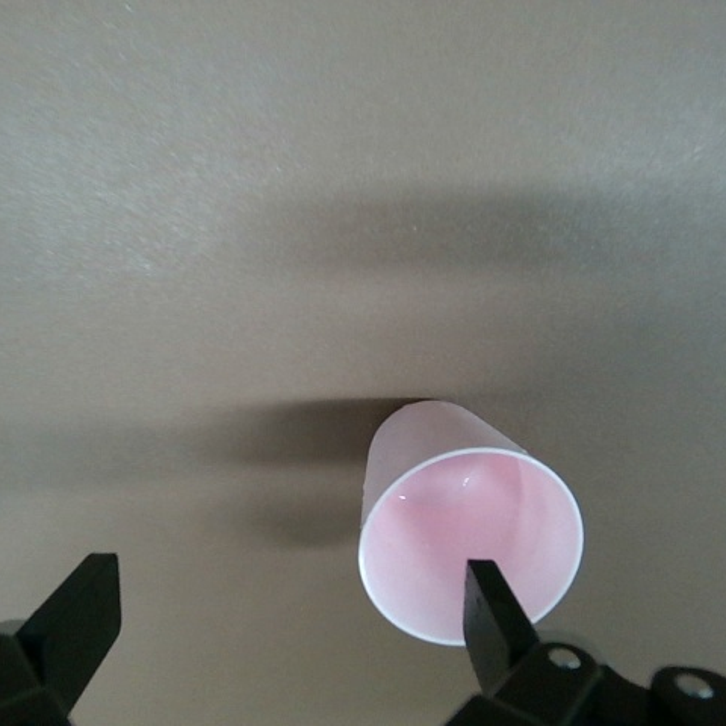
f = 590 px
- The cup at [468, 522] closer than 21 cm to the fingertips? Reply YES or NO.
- YES
